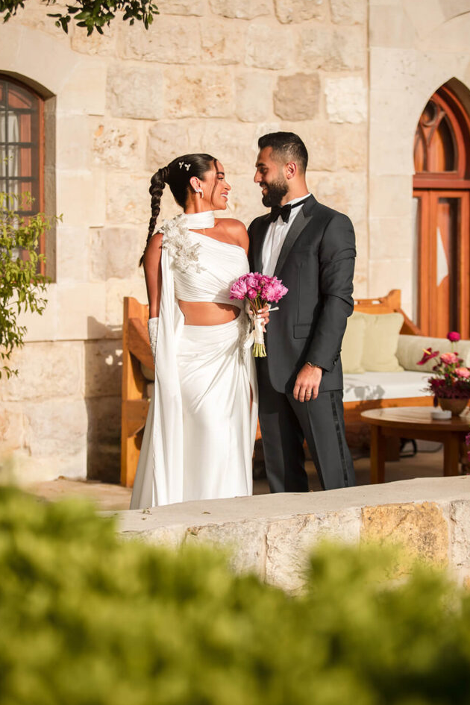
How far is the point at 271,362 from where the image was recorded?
7723mm

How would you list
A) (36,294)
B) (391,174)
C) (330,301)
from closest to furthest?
(330,301) → (36,294) → (391,174)

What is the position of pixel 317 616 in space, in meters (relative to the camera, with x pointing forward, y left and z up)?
(1.65, -0.07, -0.24)

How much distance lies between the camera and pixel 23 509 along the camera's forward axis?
2.11m

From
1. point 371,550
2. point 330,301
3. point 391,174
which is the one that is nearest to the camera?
point 371,550

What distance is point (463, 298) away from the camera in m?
16.9

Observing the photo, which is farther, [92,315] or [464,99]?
[464,99]

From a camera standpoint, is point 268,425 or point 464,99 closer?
point 268,425

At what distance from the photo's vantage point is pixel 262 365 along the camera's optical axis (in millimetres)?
7926

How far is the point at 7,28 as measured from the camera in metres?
12.3

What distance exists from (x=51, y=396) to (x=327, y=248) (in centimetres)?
557

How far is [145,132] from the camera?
1330 centimetres

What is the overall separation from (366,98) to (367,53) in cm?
37

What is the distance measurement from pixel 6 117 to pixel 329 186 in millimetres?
3014

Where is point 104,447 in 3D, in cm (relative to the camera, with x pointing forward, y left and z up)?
(1314, 94, -68)

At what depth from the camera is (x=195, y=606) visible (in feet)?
5.57

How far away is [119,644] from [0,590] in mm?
312

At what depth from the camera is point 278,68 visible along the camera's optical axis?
557 inches

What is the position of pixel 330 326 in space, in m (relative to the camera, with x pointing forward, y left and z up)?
(7.36, -0.39, 0.11)

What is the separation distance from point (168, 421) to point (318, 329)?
922 millimetres

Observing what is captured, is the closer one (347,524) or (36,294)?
(347,524)

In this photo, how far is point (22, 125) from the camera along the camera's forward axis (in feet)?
42.3

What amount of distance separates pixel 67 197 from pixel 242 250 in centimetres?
493
